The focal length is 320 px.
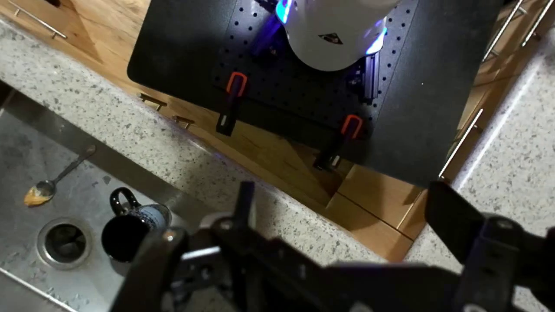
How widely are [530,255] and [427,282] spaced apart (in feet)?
0.16

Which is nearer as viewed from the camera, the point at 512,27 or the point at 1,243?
the point at 1,243

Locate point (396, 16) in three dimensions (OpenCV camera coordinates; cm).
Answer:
(20.8, -25.1, 57.0)

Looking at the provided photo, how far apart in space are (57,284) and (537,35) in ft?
3.85

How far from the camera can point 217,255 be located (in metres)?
0.11

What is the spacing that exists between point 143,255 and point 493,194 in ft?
2.19

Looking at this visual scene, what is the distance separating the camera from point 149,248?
0.10 meters

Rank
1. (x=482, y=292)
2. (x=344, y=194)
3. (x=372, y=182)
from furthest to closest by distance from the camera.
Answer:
(x=344, y=194) > (x=372, y=182) > (x=482, y=292)

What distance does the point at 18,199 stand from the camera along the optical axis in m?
0.71

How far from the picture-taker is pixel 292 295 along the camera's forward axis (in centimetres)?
7.9

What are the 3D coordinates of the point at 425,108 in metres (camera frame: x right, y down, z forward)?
(0.268, -0.088, 0.588)

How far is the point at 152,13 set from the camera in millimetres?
557

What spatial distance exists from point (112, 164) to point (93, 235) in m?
0.17

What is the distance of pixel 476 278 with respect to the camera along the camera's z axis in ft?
0.27

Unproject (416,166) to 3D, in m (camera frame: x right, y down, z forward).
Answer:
(0.255, 0.019, 0.597)

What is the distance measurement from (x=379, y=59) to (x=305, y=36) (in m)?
0.16

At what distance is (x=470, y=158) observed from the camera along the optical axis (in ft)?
1.98

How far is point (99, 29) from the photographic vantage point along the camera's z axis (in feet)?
4.79

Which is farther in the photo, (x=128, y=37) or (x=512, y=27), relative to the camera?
(x=128, y=37)

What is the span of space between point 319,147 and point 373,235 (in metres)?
0.37

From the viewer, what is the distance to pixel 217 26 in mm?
559

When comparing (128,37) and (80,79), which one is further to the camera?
(128,37)

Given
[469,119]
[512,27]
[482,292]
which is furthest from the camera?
[512,27]
